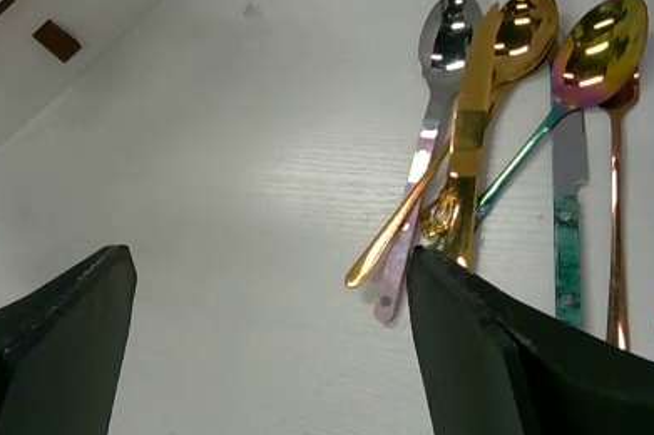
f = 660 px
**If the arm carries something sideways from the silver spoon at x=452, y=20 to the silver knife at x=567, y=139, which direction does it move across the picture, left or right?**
right

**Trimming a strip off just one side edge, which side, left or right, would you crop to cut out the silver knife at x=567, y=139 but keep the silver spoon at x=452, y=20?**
right

